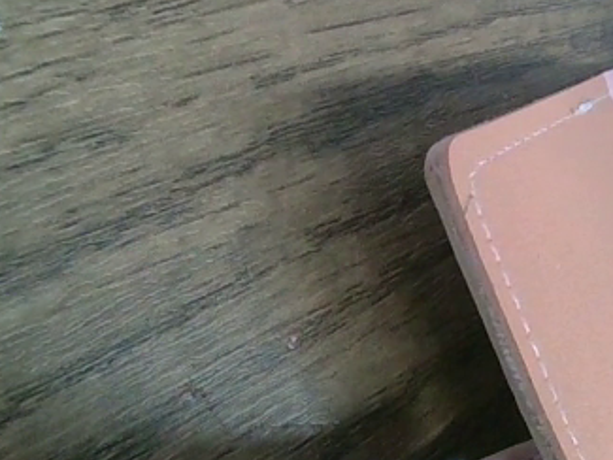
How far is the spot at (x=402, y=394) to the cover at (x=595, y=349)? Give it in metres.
about 0.027 metres

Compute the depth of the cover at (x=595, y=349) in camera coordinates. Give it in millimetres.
about 92 millimetres

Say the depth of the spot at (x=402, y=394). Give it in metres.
about 0.100 metres

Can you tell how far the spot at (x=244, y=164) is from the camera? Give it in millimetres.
about 92 millimetres

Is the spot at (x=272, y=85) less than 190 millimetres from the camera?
yes

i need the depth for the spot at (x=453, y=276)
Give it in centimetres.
about 10.8 centimetres

